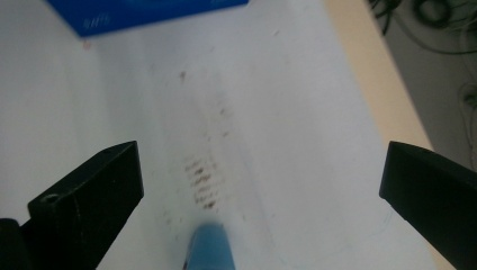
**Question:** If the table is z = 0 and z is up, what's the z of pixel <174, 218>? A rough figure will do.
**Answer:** It's 0 inches up.

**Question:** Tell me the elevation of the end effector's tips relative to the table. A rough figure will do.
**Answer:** The drop is 9 inches.

